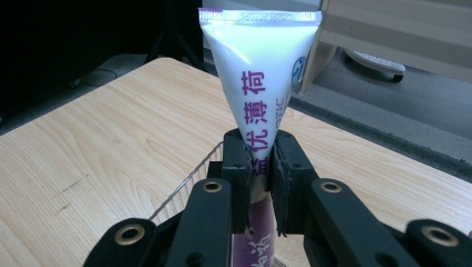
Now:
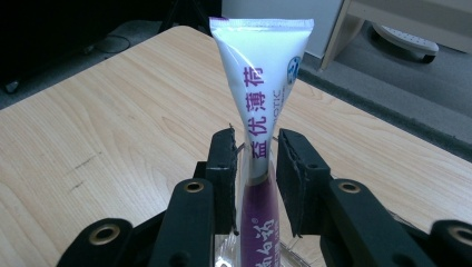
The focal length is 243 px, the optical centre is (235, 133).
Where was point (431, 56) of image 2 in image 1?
[399, 75]
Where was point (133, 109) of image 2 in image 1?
[118, 134]
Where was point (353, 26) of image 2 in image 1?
[327, 52]
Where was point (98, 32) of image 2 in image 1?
[85, 67]
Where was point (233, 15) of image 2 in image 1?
hidden
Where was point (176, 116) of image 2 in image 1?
[159, 138]
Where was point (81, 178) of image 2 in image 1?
[69, 200]
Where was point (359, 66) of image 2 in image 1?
[335, 87]
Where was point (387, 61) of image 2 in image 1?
[362, 82]
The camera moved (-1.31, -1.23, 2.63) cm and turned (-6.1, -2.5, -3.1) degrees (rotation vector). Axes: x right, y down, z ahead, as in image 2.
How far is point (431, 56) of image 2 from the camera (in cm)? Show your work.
In image 1: (399, 75)
Lens distortion: small
With the camera's turn undone = (399, 75) rotated by (6.1, 2.5, 3.1) degrees = (424, 54)
Parallax in x = 424 - 431 = -7 px, too small to triangulate
Depth by eye ≈ 142.7 cm
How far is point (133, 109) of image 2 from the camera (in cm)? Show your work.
In image 1: (118, 134)
Lens distortion: small
With the camera's turn undone = (118, 134) rotated by (6.1, 2.5, 3.1) degrees = (131, 102)
Parallax in y = 102 - 109 = -7 px, too small to triangulate
Depth by eye ≈ 31.2 cm
